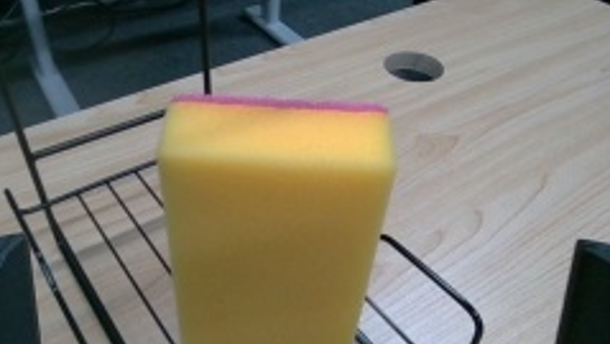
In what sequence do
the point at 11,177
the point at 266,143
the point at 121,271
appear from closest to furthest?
the point at 266,143, the point at 121,271, the point at 11,177

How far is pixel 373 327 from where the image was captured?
286 mm

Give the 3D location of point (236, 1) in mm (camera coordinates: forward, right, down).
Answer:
(2078, -260, -623)

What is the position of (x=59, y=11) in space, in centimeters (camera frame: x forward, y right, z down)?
(191.7, -86.5, -56.7)

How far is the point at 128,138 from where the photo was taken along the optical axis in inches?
15.41

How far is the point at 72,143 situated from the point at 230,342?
0.142 m

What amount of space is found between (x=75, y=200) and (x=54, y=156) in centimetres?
5.1

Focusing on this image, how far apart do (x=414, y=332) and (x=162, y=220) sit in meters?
0.160

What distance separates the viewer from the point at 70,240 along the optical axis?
1.024 ft

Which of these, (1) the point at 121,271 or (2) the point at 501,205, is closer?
(1) the point at 121,271

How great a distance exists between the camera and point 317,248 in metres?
0.179

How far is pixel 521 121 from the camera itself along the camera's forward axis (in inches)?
17.27

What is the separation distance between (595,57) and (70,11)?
72.61 inches

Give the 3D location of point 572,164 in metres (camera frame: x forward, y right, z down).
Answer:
(0.403, 0.181, -0.004)

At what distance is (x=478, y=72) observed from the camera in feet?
1.604

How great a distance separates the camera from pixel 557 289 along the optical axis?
317 mm

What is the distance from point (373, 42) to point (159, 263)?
0.305 m

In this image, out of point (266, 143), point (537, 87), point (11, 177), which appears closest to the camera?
point (266, 143)

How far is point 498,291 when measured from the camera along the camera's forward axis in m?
0.312

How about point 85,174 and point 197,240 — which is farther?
point 85,174

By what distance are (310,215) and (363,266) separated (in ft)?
0.095

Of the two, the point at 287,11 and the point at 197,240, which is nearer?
the point at 197,240

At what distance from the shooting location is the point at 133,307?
0.281 meters
